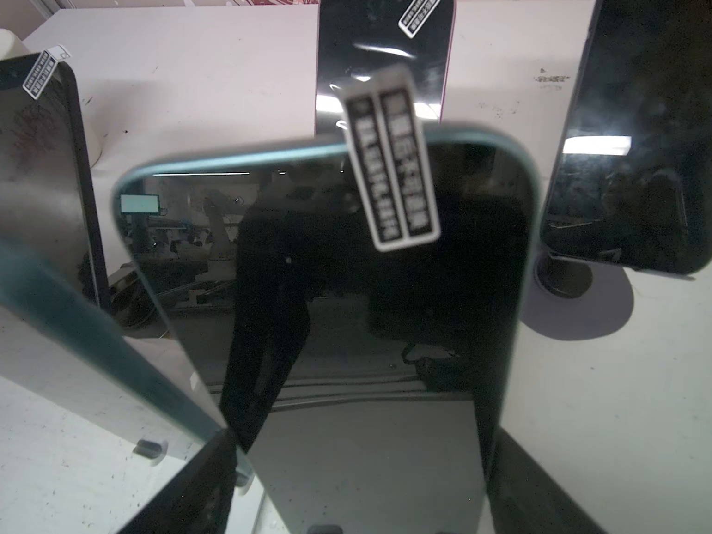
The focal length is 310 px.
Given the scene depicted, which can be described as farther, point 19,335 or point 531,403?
point 531,403

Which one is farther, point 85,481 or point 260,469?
point 85,481

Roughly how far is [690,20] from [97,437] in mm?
371

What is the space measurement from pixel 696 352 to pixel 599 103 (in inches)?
6.18

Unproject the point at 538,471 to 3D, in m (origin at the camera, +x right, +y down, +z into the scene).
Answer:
(0.043, 0.045, 0.072)

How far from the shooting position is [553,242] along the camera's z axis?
0.510ft

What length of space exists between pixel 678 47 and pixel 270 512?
0.281 metres

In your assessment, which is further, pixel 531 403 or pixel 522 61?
pixel 522 61

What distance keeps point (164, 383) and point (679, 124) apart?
0.212m

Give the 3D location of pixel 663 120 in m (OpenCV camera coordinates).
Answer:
(0.132, -0.059, 0.130)

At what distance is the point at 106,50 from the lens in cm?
45.4

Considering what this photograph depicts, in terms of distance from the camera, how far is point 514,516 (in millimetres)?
76

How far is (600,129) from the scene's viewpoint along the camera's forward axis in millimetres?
138

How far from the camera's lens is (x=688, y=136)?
0.128 meters

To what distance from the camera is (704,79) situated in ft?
0.402

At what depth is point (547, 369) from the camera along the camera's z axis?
0.189 metres

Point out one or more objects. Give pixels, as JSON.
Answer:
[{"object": "phone", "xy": [352, 304]}]

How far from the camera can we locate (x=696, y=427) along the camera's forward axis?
0.545ft
